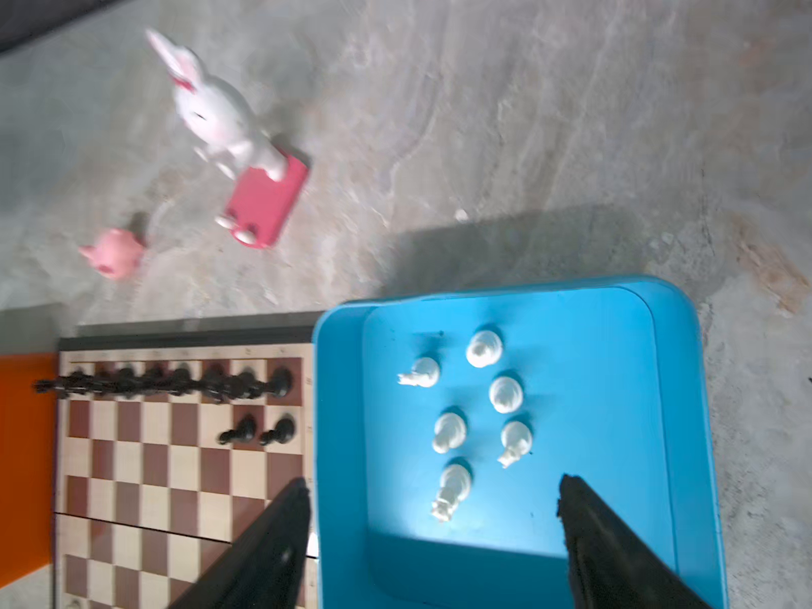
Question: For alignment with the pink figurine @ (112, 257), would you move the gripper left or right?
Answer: Going by the photo, left.

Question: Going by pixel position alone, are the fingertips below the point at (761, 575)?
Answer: No.

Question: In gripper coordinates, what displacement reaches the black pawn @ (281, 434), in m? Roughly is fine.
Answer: Using the gripper's own axes, the move from the fingertips to the black pawn @ (281, 434) is 0.10 meters to the left, 0.09 meters down and 0.11 meters forward.

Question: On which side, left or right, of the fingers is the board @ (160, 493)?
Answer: That's left.

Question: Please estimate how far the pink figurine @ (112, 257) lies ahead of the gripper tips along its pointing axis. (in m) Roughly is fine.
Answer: About 0.22 meters, forward only.

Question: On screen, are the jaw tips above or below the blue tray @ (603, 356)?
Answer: In the photo, the jaw tips are below the blue tray @ (603, 356).

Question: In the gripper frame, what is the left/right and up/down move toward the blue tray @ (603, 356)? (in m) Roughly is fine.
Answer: To center the blue tray @ (603, 356) on the tool axis, the gripper moves 0.10 meters to the right and 0.03 meters down.

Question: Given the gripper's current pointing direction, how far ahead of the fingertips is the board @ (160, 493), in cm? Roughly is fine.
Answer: The board @ (160, 493): 12 centimeters.

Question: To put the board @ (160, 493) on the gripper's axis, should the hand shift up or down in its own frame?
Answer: To aim directly at the board @ (160, 493), the end effector must shift, in its own frame, down.

